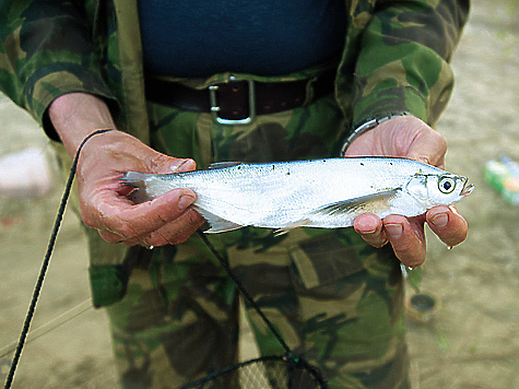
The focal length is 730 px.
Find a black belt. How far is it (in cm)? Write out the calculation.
Location: (239, 95)
Opposite edges: (148, 97), (331, 91)
Size in the image = sqrt((331 - 148)^2 + (97 - 91)^2) = 183 px
Real size ≈ 19.9 cm
Distance from the camera = focal length * real size / size in the image = 730 * 19.9 / 183 = 79.4 cm
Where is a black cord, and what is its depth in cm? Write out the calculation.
Location: (246, 294)
Opposite edges: (198, 230), (293, 358)
Size in the image = sqrt((293 - 198)^2 + (358 - 230)^2) = 159 px
Real size ≈ 16.4 cm
Distance from the camera = focal length * real size / size in the image = 730 * 16.4 / 159 = 75.3 cm
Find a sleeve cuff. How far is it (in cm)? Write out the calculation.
Location: (59, 87)
Opposite edges: (24, 98), (104, 82)
Size in the image = sqrt((104 - 24)^2 + (98 - 82)^2) = 82 px
Real size ≈ 8.9 cm
Distance from the camera = focal length * real size / size in the image = 730 * 8.9 / 82 = 79.2 cm
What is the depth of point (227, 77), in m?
0.77
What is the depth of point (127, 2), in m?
0.74
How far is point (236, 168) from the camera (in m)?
0.71
